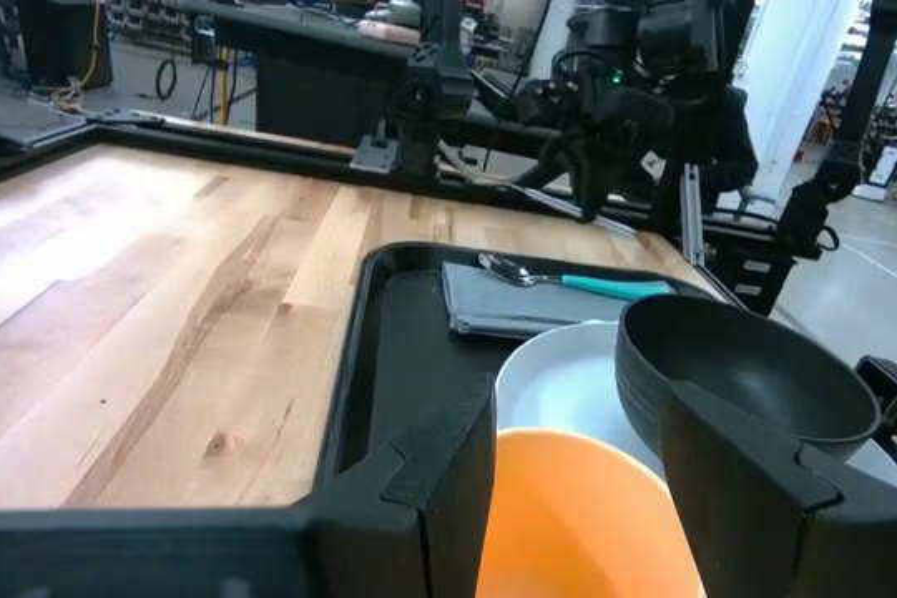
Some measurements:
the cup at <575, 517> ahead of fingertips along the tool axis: 7.8 cm
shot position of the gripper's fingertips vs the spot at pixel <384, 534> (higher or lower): higher
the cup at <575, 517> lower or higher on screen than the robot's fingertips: lower
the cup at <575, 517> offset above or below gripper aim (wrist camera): down 10.0 cm
